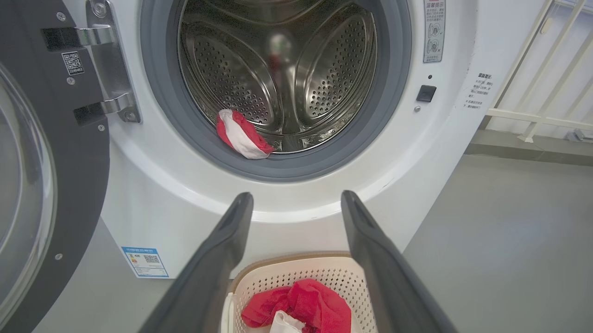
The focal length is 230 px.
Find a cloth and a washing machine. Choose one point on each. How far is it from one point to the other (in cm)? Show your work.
Cloth: pixel (235, 130), depth ≈ 37.5 cm
Washing machine: pixel (363, 80), depth ≈ 33.0 cm
Difference across the image ≈ 21.1 cm
Depth difference = 37.5 − 33.0 = 4.5 cm
Distance = √(difference across the image² + depth difference²) = √(21.1² + 4.5²) = 21.6 cm
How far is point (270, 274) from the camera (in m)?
0.45
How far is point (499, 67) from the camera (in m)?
0.28
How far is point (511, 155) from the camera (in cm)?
128.3
